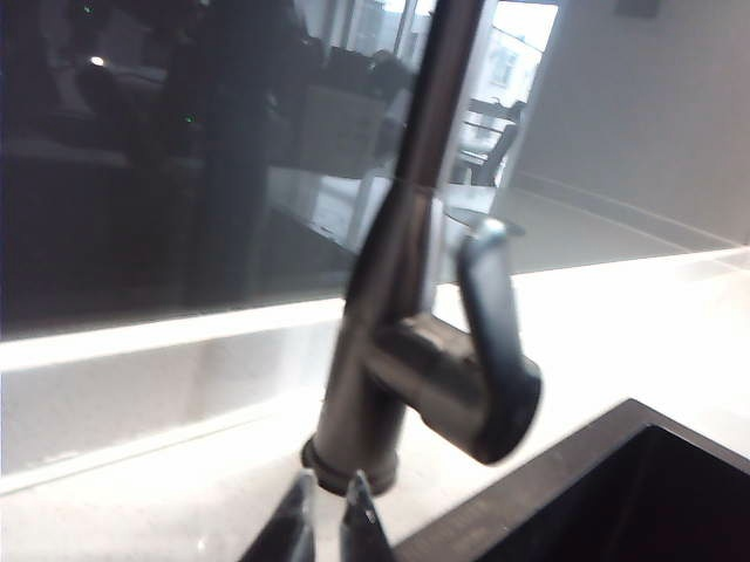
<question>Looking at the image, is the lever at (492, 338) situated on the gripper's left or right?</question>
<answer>right</answer>
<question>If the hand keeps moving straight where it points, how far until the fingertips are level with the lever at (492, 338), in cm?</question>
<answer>about 7.3 centimetres</answer>
